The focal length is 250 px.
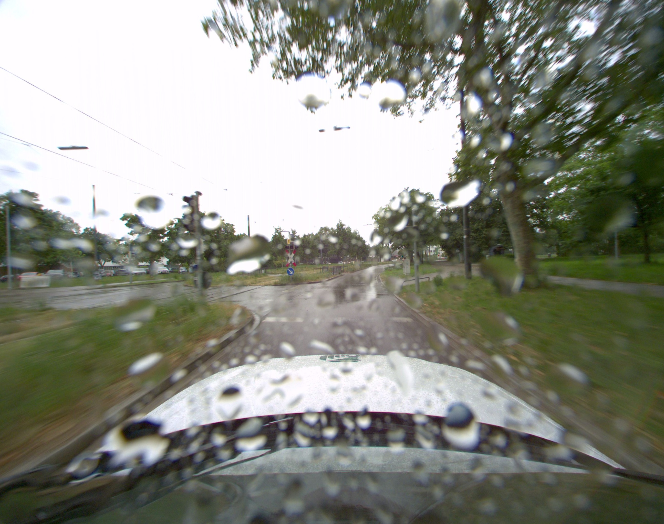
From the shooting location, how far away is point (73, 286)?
22.8m

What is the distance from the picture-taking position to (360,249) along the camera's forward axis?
4917cm

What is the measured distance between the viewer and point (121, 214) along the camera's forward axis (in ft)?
94.0

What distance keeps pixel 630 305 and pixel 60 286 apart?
35.8 m

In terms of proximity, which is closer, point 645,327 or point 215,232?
point 645,327

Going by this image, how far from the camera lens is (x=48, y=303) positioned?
920 centimetres

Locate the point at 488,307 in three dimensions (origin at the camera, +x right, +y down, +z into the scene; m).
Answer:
(3.82, 1.16, 6.26)

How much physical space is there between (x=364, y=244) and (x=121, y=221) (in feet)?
123

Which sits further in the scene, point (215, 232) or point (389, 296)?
point (215, 232)

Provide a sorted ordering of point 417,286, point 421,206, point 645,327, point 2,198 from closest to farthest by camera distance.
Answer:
point 645,327, point 417,286, point 2,198, point 421,206

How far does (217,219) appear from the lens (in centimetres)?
4013

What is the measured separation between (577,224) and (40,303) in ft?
86.6

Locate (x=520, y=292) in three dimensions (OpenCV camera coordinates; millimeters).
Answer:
(5448, 939, 7359)

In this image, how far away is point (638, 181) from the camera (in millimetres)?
13127

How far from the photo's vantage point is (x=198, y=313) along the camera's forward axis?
5384mm

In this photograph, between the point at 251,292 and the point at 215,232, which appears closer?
the point at 251,292

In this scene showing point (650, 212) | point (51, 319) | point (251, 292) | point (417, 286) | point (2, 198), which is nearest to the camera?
point (51, 319)

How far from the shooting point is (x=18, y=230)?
23336mm

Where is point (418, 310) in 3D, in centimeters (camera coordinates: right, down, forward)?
(240, 144, 728)

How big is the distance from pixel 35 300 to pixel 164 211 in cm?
2650

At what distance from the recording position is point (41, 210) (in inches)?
941

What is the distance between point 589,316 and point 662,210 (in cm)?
1476

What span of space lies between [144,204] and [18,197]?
31.5 feet
